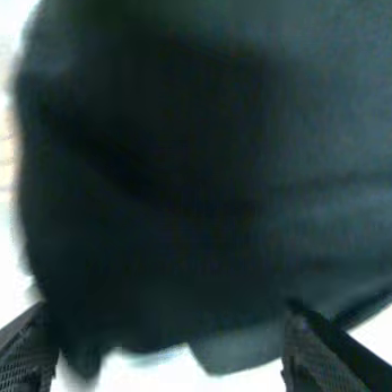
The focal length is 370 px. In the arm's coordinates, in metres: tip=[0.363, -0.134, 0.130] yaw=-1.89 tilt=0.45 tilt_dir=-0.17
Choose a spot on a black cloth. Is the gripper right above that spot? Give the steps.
Black cloth: at (249, 155)
Going straight down, the gripper lands at: (174, 241)
Error right in the picture ≈ 0.043 m
Error up in the picture ≈ 0.053 m
Picture right, in the arm's axes = (cos(yaw), sin(yaw)) = (cos(-1.89), sin(-1.89)) = (-0.314, -0.949)
Picture up, in the arm's axes = (-sin(yaw), cos(yaw)) = (0.949, -0.314)
Move = error right × picture right + error up × picture up = 0.043 × (-0.314, -0.949) + 0.053 × (0.949, -0.314) = (0.037, -0.057) m
New position = tip + move = (0.363, -0.134) + (0.037, -0.057) = (0.400, -0.191) m
Distance to move = √(0.037² + (-0.057)²) = 0.068 m
Lined up (within 0.02 m)? 0.068 ≥ 0.02, so no
